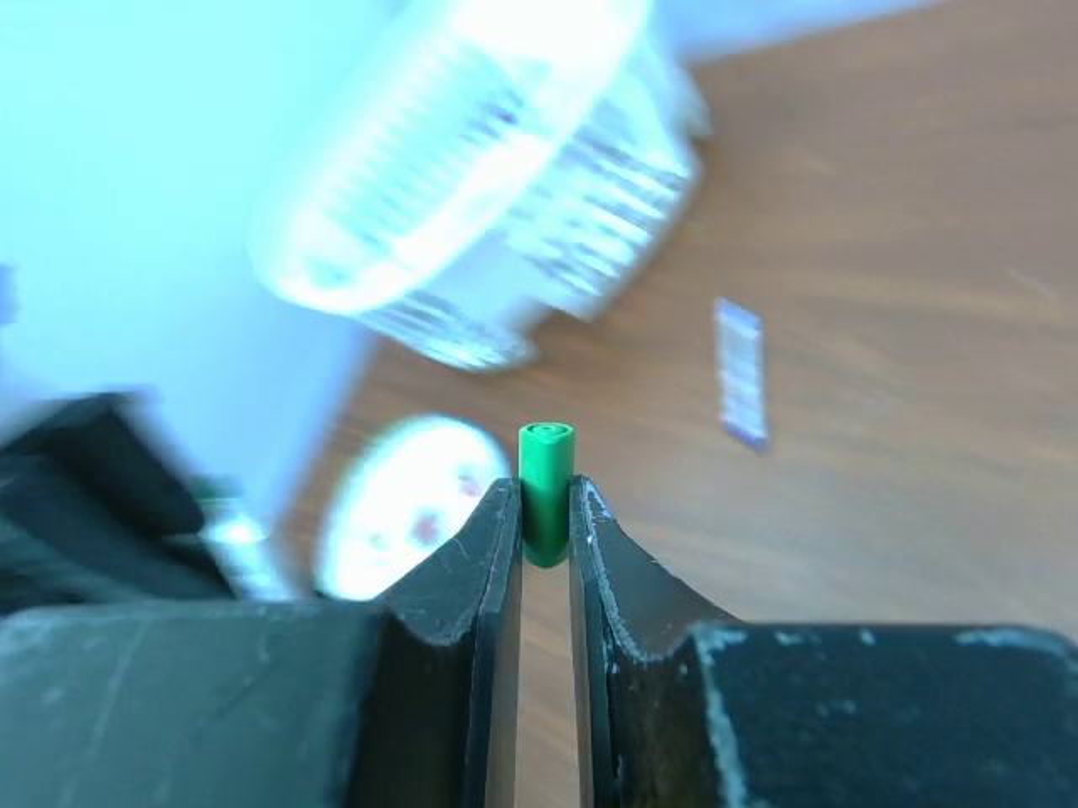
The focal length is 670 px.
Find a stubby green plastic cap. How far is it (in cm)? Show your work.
Location: (548, 445)
Endpoints: (546, 423), (546, 566)
Span in pixels = 566 − 423 = 143 px
True span ≈ 3.2 cm
Depth = focal length × true span ÷ span in pixels = 670 × 3.2 ÷ 143 = 15.0 cm
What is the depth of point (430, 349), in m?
0.642
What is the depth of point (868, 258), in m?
0.432
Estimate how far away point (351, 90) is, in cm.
77.8
